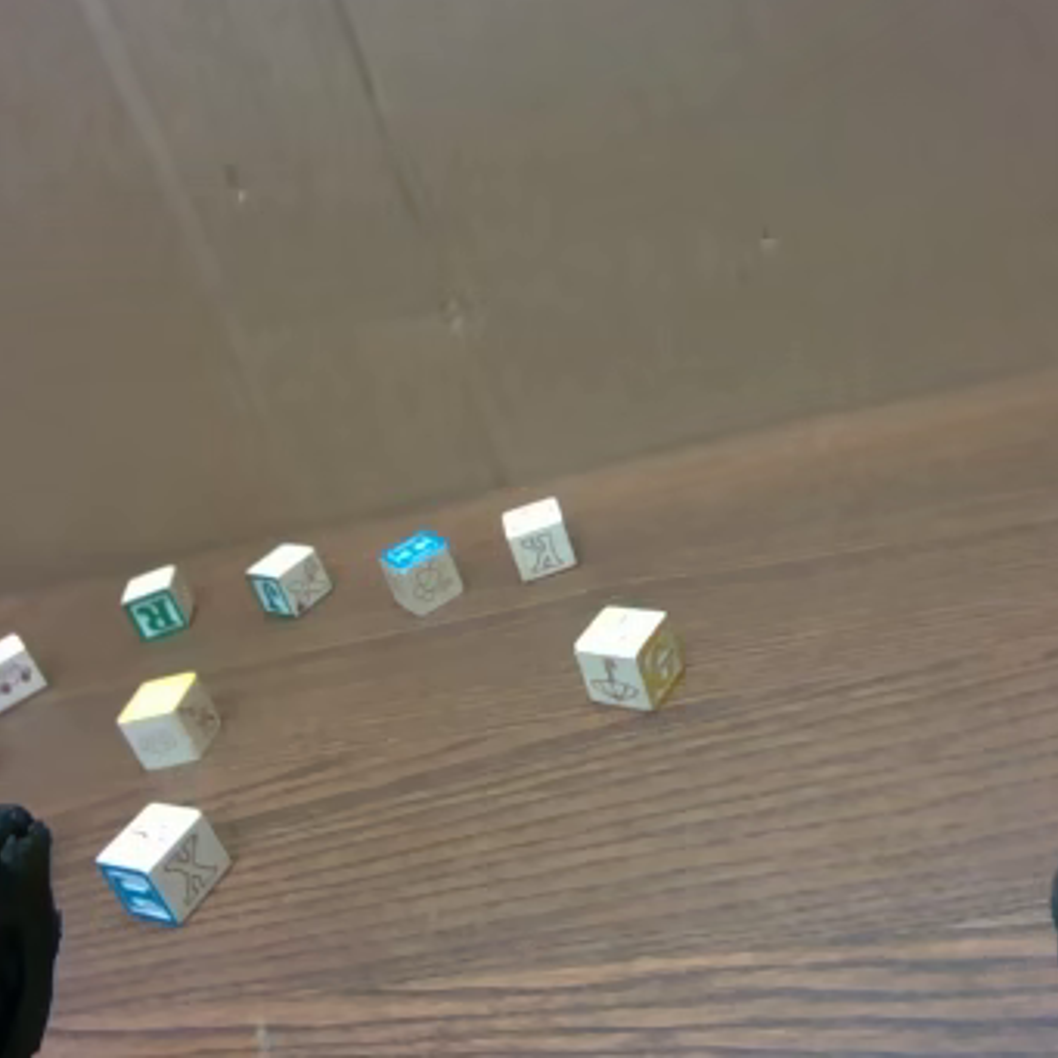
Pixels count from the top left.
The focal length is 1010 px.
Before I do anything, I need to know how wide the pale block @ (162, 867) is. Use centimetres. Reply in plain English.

For the pale block @ (162, 867), the width is 4 cm.

